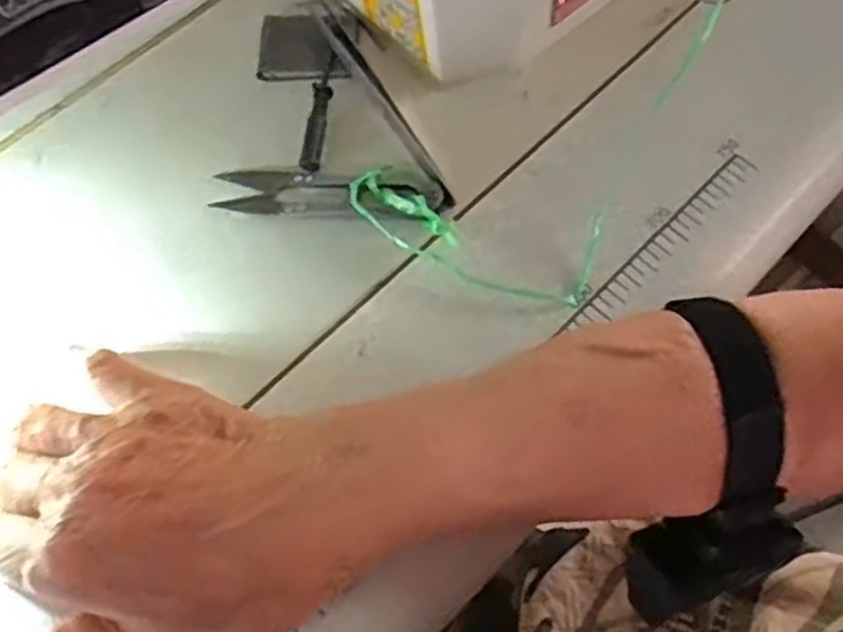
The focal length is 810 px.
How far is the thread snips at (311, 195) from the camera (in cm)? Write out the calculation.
Opposite edges: (208, 204), (440, 204)
Actual size: about 10.0 cm
Size in the image = 440 - 208 = 232 px
Depth = focal length * actual size / size in the image = 810 * 10.0 / 232 = 34.9 cm
